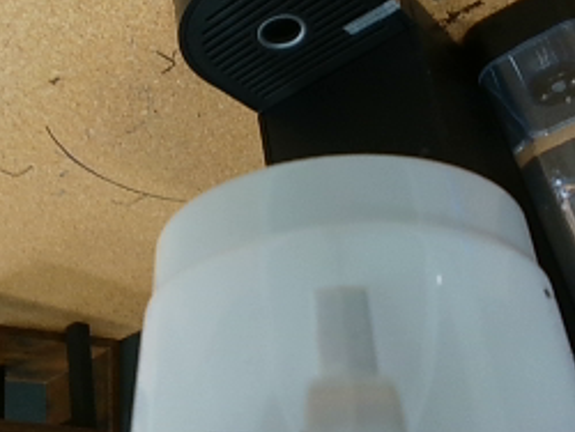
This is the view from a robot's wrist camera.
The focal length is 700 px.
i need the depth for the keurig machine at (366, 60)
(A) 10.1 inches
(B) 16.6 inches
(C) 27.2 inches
B
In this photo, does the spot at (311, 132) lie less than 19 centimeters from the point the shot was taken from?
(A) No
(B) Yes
A
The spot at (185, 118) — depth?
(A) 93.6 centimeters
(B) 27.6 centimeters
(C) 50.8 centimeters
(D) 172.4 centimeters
C
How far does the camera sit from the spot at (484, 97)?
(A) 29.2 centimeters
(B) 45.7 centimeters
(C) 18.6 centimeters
B
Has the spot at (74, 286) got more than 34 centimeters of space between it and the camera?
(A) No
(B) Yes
B
